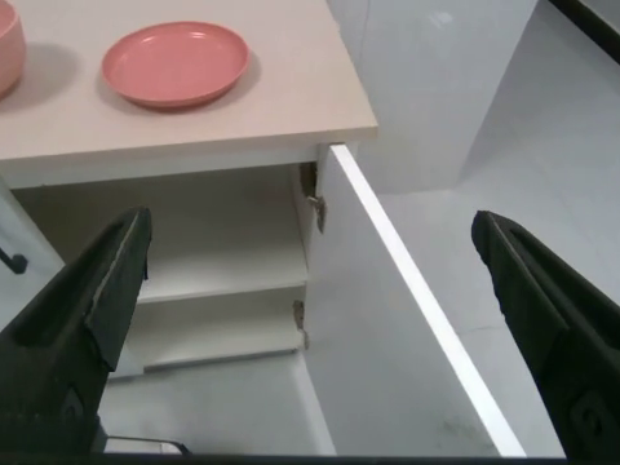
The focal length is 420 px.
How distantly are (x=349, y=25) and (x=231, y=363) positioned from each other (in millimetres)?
843

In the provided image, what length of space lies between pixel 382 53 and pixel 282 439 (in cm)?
92.7

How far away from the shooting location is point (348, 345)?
0.591 metres

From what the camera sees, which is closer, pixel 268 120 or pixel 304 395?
pixel 268 120

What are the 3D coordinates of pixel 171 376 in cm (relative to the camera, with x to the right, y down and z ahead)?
(-34.8, 35.9, 102.9)

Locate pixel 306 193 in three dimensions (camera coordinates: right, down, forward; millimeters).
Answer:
(-6, -54, 584)

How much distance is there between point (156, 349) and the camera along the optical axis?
3.105 ft

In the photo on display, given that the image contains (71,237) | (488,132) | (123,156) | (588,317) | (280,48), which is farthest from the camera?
(488,132)

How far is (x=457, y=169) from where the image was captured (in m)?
1.409

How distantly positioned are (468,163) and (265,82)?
1.215 metres

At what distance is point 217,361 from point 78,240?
47.2cm

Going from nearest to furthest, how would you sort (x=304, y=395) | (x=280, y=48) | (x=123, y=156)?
1. (x=123, y=156)
2. (x=280, y=48)
3. (x=304, y=395)

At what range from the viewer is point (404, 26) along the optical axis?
3.126 ft

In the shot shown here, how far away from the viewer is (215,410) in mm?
995

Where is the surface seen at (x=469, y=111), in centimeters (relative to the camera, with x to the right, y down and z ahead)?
(44.3, -33.9, 120.9)

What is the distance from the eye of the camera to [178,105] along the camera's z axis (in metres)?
0.441

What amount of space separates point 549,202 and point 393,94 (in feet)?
2.435

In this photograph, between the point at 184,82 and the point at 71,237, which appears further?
the point at 71,237

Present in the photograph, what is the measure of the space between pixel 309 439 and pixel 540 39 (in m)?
2.016

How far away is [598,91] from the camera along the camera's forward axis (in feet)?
5.966

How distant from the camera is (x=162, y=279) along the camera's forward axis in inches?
29.02

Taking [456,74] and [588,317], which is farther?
[456,74]

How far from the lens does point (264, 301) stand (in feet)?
3.345
